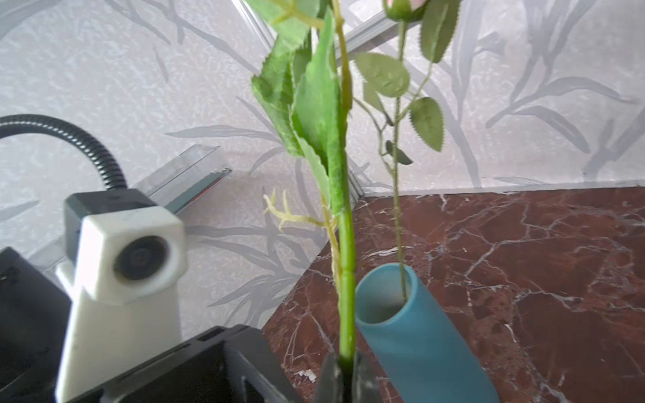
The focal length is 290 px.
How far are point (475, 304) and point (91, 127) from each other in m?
0.752

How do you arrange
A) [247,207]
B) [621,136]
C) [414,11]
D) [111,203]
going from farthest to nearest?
[247,207]
[621,136]
[414,11]
[111,203]

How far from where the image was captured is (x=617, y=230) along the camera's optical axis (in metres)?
0.396

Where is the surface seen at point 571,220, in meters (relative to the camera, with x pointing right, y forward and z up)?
(0.408, 0.451, -0.029)

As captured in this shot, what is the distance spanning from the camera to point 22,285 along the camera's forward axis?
0.172 m

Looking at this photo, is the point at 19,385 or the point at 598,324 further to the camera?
the point at 598,324

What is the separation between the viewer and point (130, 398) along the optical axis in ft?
0.428

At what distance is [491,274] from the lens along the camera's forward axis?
0.465m

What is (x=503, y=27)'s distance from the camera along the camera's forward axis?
0.450m

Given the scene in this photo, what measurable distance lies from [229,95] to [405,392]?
70.0cm

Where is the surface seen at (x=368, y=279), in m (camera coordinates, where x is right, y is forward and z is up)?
(0.049, 0.304, -0.076)

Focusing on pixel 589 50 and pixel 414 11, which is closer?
pixel 414 11

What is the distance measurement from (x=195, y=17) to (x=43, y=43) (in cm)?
28.3

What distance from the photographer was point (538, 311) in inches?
15.08

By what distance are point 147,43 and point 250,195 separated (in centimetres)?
37.4

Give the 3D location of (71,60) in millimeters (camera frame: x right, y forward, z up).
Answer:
(-462, 575, 245)

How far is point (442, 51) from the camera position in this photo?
0.207 m

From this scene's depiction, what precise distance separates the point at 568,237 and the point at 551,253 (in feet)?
0.127

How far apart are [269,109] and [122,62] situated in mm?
682

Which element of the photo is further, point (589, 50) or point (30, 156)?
point (30, 156)

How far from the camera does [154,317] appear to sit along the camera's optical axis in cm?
15.3

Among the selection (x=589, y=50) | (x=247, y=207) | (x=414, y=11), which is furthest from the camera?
(x=247, y=207)

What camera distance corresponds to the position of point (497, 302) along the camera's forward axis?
1.397 ft
